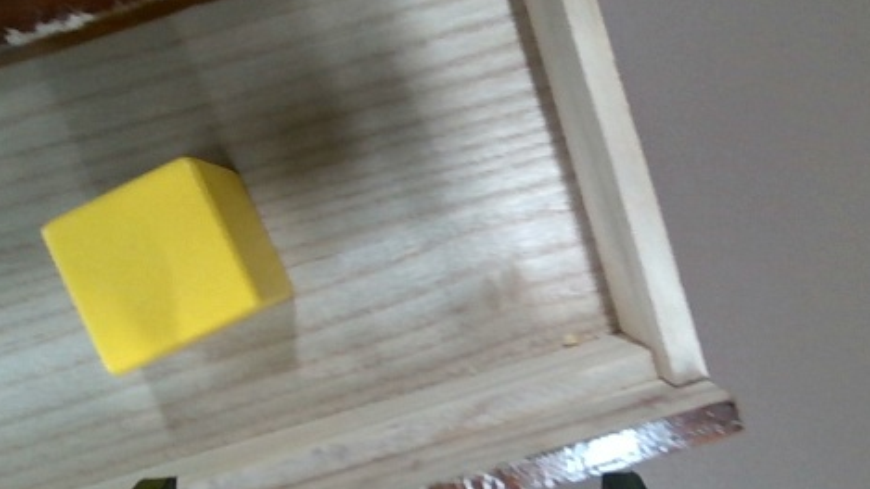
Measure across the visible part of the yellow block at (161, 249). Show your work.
True size ~ 5.0 cm
Endpoints: (129, 182), (202, 335)
Size in the image = sqrt((202 - 129)**2 + (335 - 182)**2) = 170 px
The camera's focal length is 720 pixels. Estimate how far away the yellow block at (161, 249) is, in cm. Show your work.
Distance = focal length * true size / size in the image = 720 * 5.0 / 170 = 21.2 cm
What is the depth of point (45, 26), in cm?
17.0
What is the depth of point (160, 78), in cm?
25.7
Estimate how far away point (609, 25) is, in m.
0.38
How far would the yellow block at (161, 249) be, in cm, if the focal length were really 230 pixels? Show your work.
Distance = focal length * true size / size in the image = 230 * 5.0 / 170 = 6.8 cm
